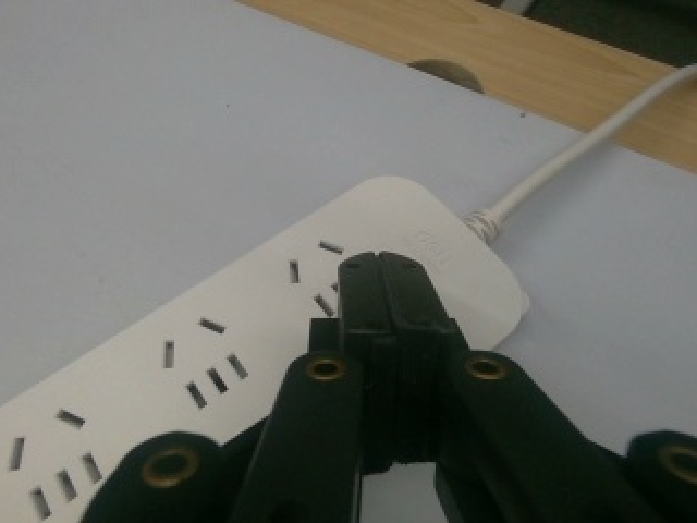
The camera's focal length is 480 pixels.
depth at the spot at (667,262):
18.6 centimetres
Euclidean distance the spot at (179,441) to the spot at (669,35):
173.1 centimetres
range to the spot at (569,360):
16.4 centimetres
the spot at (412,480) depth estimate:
13.6 centimetres
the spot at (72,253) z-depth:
17.4 centimetres
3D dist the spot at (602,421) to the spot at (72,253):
19.4 centimetres
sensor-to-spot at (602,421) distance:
15.4 centimetres
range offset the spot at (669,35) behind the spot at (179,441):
130.8 centimetres
